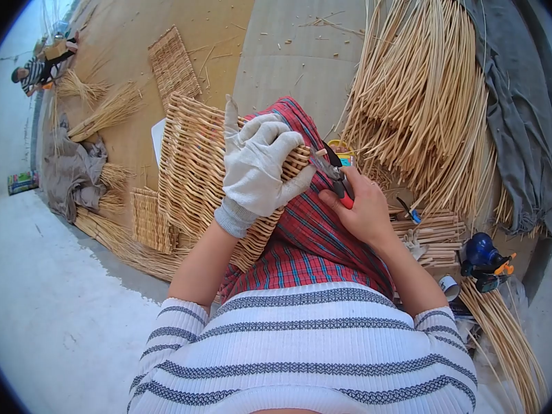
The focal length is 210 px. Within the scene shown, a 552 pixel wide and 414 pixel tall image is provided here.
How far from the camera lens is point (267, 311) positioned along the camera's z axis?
9.09 inches

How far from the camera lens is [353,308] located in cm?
21.4

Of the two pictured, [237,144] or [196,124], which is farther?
[196,124]

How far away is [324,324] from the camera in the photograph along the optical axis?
0.671 feet

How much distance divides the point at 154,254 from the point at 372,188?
1186 mm

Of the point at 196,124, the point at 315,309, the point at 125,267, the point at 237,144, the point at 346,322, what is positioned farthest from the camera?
the point at 125,267

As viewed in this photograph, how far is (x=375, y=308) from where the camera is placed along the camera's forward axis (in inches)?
8.32

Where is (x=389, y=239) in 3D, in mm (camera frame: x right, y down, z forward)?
(178, 51, 298)

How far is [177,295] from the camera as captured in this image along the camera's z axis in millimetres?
321

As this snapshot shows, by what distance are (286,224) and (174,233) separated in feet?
2.682

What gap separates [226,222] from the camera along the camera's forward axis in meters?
0.296

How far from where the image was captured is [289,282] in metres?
0.339

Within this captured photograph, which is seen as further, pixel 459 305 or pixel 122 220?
pixel 122 220

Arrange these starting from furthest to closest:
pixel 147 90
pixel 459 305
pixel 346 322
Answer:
1. pixel 147 90
2. pixel 459 305
3. pixel 346 322

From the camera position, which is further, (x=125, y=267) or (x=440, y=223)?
(x=125, y=267)

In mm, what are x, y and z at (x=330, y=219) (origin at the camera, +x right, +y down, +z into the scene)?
(90, 20, 343)

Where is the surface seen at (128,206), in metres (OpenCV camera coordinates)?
(-0.902, 0.000, 1.072)

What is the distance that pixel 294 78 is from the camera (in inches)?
27.38

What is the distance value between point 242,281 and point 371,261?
25.5cm

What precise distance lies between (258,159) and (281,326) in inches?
7.80

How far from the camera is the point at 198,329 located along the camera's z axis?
10.72 inches

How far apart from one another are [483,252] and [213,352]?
3.052 ft

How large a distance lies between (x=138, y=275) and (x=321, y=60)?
146.1 cm
